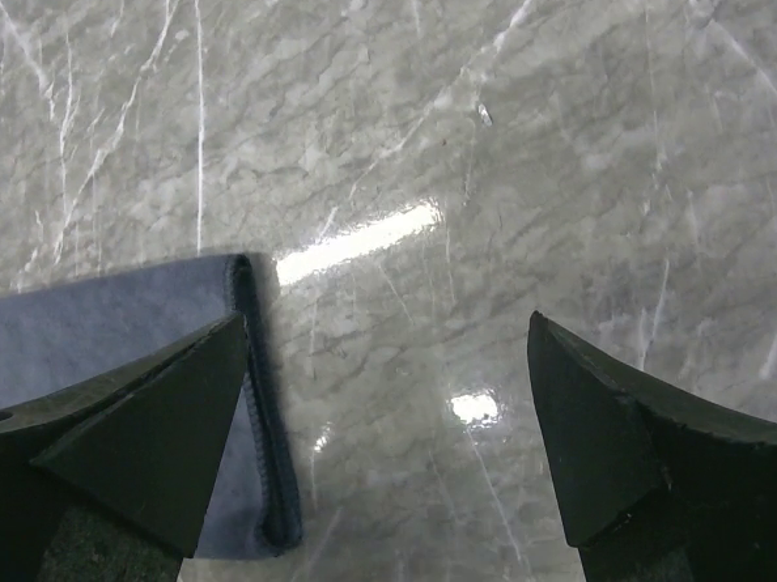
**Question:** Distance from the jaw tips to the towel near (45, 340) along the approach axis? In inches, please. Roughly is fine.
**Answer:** Estimated 3 inches.

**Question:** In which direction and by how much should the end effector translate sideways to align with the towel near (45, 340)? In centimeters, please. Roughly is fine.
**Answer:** 22 centimeters left to line up with the towel near (45, 340).

